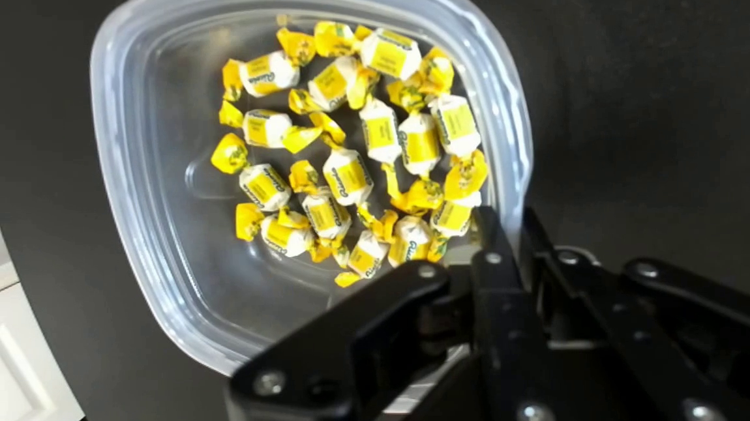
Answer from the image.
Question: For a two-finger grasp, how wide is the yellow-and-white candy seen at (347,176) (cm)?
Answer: 1.7 cm.

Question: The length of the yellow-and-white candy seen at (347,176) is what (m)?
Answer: 0.025 m.

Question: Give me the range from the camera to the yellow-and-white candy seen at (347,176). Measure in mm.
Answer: 202 mm.

